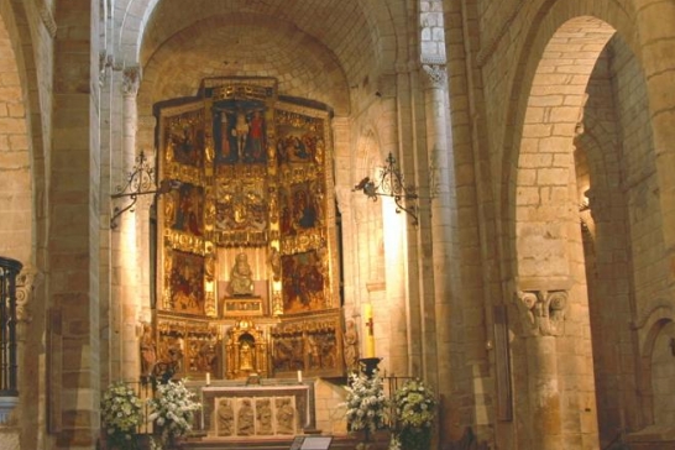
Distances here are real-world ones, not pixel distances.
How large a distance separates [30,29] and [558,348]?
7.28m

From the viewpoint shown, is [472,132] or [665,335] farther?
[665,335]

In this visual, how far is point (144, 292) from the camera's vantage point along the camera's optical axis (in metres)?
24.0

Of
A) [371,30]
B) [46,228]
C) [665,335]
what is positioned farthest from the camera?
[371,30]

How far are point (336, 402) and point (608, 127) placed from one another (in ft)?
29.4

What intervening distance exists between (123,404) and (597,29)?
820cm

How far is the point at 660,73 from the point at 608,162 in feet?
36.4

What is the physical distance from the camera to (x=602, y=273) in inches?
769

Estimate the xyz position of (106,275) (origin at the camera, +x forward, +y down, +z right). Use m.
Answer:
(19.92, 0.93, -4.28)

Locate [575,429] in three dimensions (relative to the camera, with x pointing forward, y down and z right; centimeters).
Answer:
(1325, 242, 282)

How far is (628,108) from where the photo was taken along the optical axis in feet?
61.9

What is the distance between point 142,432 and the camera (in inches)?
758

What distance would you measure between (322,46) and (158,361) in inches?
350

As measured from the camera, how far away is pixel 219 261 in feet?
87.4

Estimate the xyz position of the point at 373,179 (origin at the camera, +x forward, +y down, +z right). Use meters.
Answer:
(24.30, -1.02, 0.81)

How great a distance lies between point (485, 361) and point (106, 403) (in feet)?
17.3

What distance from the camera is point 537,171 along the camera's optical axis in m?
13.5

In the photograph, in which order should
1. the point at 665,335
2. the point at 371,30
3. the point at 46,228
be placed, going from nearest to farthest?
1. the point at 46,228
2. the point at 665,335
3. the point at 371,30

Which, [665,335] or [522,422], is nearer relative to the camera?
[522,422]

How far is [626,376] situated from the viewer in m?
19.2

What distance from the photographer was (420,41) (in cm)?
2120

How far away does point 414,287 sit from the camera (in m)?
21.0
